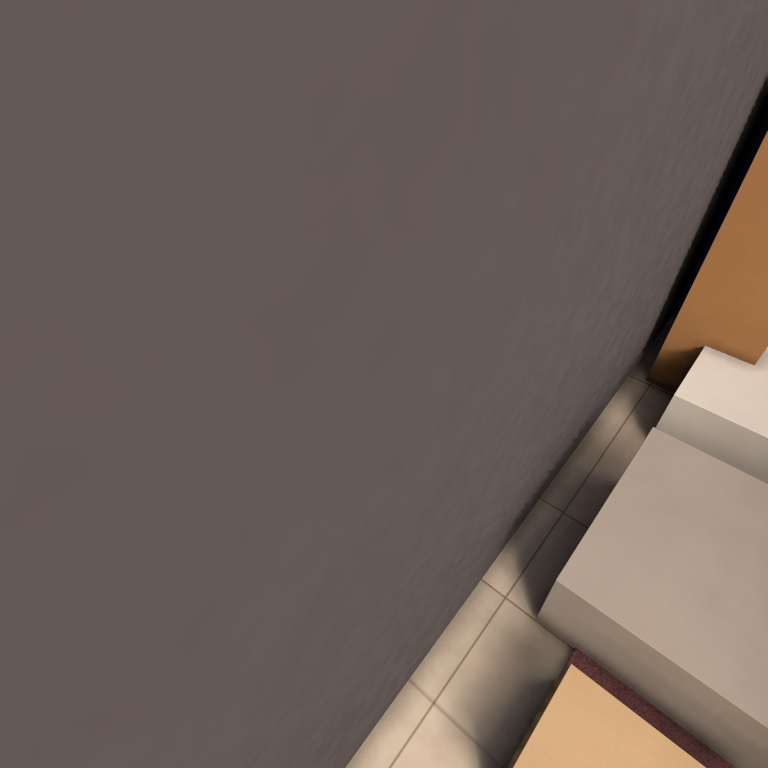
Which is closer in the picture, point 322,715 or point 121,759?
point 121,759

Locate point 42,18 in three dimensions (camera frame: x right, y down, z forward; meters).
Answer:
(-0.095, -0.102, 0.142)

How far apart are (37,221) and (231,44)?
0.093 metres

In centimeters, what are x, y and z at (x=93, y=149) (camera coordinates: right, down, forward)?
(-9.5, -7.7, 16.7)

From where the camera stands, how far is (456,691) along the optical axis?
112.8 centimetres

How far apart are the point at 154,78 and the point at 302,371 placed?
0.557 feet

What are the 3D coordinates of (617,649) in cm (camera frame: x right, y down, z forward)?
(46.9, 53.3, 102.6)

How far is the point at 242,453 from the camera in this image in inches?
11.88

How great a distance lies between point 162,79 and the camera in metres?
0.173

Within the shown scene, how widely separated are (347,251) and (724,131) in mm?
1053

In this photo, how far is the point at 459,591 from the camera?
111.5 cm

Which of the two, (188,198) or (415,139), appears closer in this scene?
(188,198)

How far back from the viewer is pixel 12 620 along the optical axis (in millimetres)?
230

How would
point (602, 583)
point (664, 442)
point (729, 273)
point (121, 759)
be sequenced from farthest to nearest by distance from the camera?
point (729, 273) > point (664, 442) > point (602, 583) > point (121, 759)

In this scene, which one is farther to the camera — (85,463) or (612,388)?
(612,388)

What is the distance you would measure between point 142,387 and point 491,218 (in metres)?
0.295

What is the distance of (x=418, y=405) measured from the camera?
0.468 metres

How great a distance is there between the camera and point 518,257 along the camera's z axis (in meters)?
0.486

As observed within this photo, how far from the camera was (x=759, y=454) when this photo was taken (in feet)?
4.240

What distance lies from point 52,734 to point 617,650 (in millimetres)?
1046

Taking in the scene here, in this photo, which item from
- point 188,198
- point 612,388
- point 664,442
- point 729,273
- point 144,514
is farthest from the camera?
point 612,388

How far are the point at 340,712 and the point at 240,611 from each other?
526 millimetres

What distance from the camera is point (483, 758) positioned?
104.7cm
